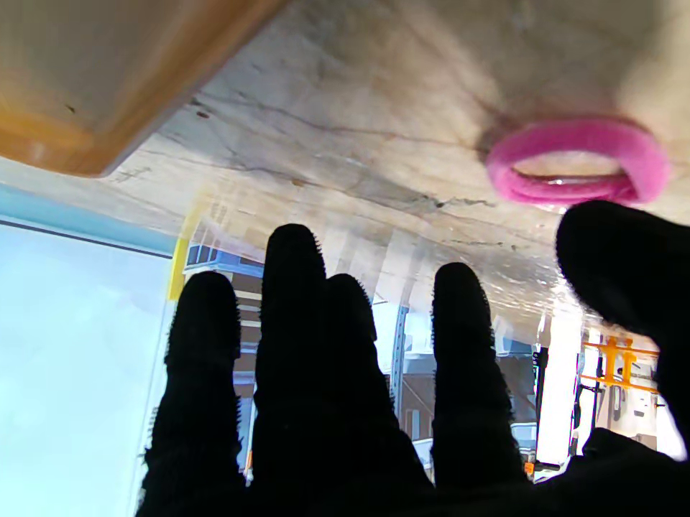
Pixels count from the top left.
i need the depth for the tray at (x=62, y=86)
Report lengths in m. about 0.107 m
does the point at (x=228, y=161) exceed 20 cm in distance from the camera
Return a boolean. false
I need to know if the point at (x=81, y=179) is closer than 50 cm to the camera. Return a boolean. true
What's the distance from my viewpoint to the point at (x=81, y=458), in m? about 0.354 m
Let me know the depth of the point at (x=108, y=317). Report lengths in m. about 0.379 m
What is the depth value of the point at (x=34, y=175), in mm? about 274 mm
